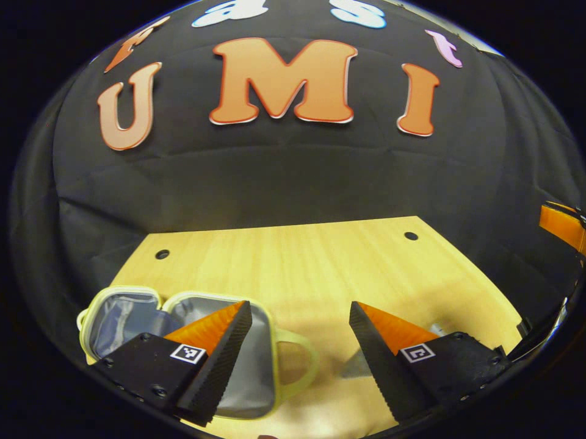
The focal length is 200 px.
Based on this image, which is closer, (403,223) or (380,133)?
(380,133)

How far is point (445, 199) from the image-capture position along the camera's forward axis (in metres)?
0.647

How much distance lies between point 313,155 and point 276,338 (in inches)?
20.12

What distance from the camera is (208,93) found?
0.370 metres

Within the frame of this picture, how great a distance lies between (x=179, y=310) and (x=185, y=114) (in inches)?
21.25

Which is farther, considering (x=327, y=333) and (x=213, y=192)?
(x=213, y=192)

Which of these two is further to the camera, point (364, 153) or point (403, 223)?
point (403, 223)

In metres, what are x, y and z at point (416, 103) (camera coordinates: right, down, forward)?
(0.357, -0.390, 0.389)

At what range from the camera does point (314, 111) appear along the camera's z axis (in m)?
0.429

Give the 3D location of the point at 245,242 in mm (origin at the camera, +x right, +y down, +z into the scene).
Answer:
(-148, 81, 594)

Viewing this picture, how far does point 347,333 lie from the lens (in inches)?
12.06

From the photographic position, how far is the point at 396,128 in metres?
0.455

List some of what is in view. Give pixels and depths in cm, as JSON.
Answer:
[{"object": "loop handle", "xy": [297, 360], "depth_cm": 25.2}, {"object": "black cloth wall", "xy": [288, 177], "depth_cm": 56.2}]

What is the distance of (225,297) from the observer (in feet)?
1.064

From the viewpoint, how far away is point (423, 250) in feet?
1.694

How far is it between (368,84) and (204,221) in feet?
2.259

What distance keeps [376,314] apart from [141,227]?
80.4cm

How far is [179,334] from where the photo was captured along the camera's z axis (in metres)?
0.081
